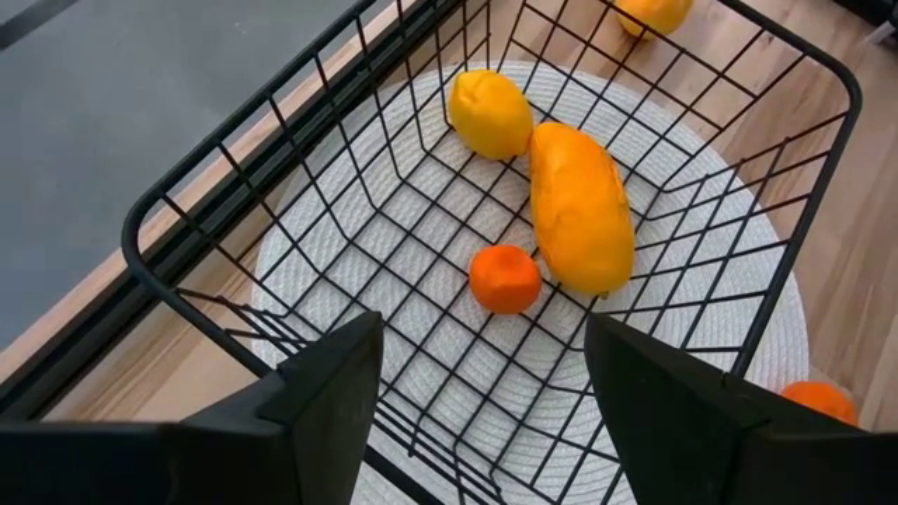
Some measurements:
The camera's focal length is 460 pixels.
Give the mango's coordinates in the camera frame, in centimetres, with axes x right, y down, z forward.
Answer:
[7.3, -3.0, 26.3]
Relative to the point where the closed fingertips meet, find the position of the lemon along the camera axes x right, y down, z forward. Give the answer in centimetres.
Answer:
[1.5, -11.3, 18.8]
